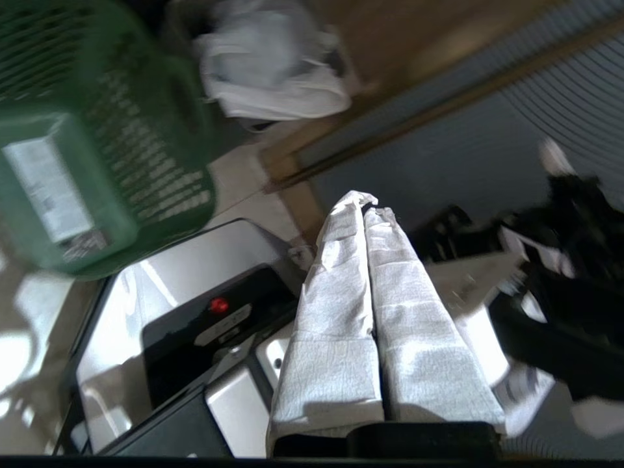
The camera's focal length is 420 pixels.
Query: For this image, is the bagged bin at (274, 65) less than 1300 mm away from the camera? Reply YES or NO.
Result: YES
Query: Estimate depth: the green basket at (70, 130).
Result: About 856 mm
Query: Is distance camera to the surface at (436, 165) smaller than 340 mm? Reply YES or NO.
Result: NO
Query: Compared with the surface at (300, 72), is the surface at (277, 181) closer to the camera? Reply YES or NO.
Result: NO
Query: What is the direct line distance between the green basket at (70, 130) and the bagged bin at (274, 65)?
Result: About 429 mm
